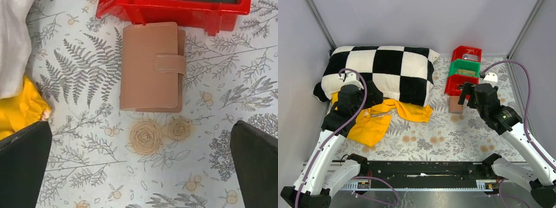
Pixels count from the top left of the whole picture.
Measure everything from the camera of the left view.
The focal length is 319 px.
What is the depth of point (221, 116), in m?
0.379
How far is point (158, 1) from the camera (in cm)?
33.5
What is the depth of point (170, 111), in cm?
37.9
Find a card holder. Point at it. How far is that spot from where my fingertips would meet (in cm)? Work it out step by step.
Where the fingertips would meet: pixel (139, 127), depth ≈ 14.9 cm
Card holder: pixel (152, 66), depth ≈ 37.7 cm
Ahead = object depth - fingertip depth = 37.7 - 14.9 = 22.8 cm
Right of the fingertips ≈ 1.4 cm
Down from the fingertips ≈ -4.5 cm
Total distance = sqrt(ahead^2 + right^2 + down^2) = sqrt(22.8^2 + 1.4^2 + (-4.5)^2) = 23.3 cm
